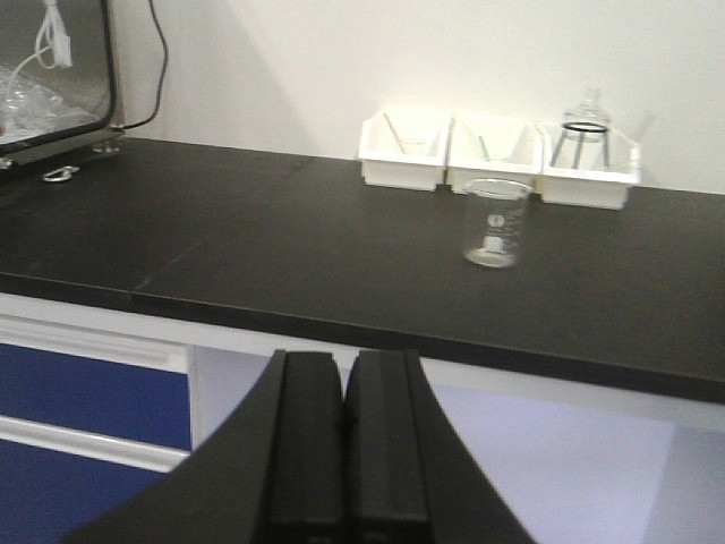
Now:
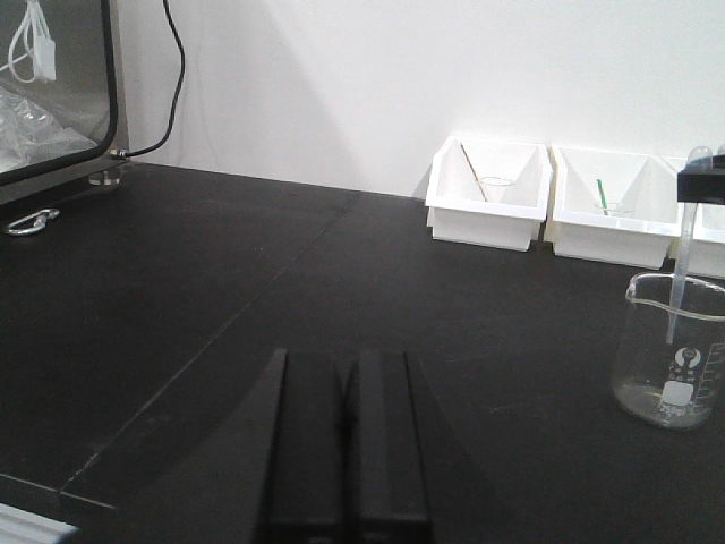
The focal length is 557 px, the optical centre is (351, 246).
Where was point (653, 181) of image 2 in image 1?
[527, 140]
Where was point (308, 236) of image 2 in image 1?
[271, 183]
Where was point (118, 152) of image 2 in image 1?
[117, 125]
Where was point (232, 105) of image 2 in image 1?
[207, 88]
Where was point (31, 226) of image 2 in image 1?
[60, 176]
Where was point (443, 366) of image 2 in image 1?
[361, 246]
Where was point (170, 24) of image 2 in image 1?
[155, 23]
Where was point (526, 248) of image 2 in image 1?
[433, 189]
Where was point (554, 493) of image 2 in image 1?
[414, 291]
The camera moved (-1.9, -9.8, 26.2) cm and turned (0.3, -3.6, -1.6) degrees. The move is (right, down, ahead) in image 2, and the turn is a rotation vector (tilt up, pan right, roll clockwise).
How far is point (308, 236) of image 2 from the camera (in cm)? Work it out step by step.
Match in image 1: (271, 183)
Lens distortion: small
Corrected for the turn = (271, 183) rotated by (-0.3, 3.6, 1.6) degrees = (308, 185)
Shift in y = 185 - 236 = -51 px
Pixels from centre = 185 - 246 = -61 px
Depth = (focal length × move down - pixels from centre × move ahead) / shift = (557 × (-9.8) - (-61) × 26.2) / (-51) = (-5458.6 - (-1598.2)) / (-51) = -3860.4 / (-51) = 75.7 cm
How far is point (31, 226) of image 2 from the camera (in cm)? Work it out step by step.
Match in image 1: (60, 176)
Lens distortion: small
Corrected for the turn = (60, 176) rotated by (-0.3, 3.6, 1.6) degrees = (105, 174)
Shift in x = 105 - 31 = 74 px
Pixels from centre = 105 - 351 = -246 px
Depth = (focal length × move right - pixels from centre × move ahead) / shift = (557 × (-1.9) - (-246) × 26.2) / 74 = (-1058.3 - (-6445.2)) / 74 = 5386.9 / 74 = 72.8 cm
